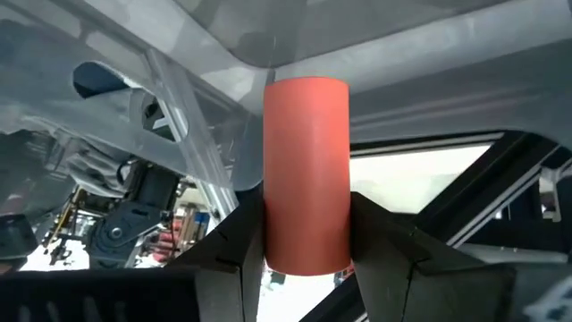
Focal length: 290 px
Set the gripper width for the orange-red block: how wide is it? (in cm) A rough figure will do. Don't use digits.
three centimetres

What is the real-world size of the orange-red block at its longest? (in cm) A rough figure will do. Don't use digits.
six centimetres

